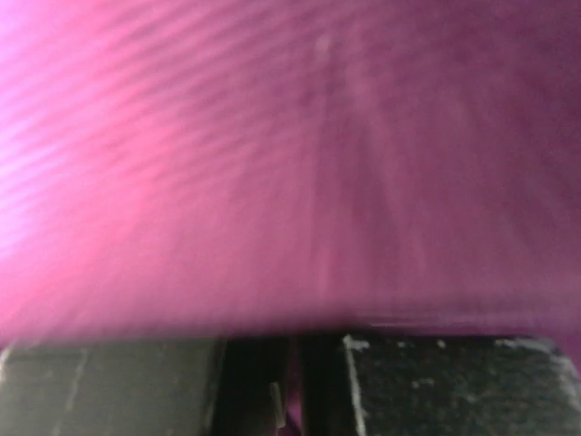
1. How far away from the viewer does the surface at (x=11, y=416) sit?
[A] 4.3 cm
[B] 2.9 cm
[B] 2.9 cm
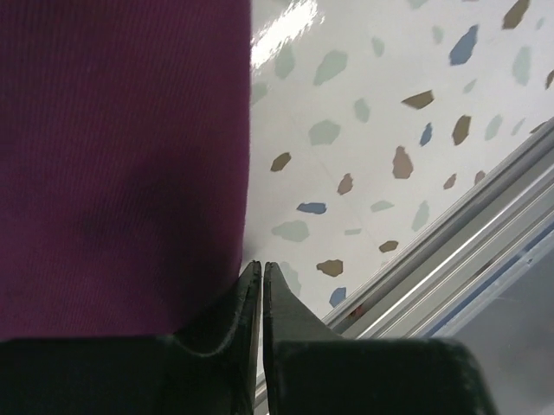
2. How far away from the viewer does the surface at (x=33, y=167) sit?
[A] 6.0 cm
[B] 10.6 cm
[B] 10.6 cm
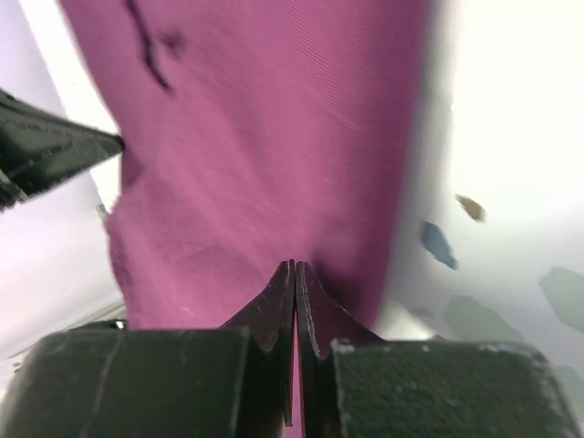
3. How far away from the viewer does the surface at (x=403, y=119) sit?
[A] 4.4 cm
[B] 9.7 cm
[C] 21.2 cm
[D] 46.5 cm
[B] 9.7 cm
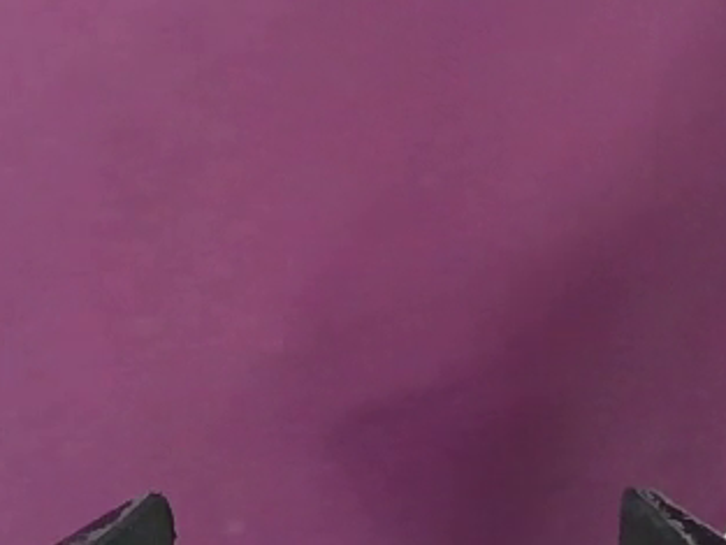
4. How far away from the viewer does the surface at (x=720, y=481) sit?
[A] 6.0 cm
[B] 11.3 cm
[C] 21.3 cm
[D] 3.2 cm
[C] 21.3 cm
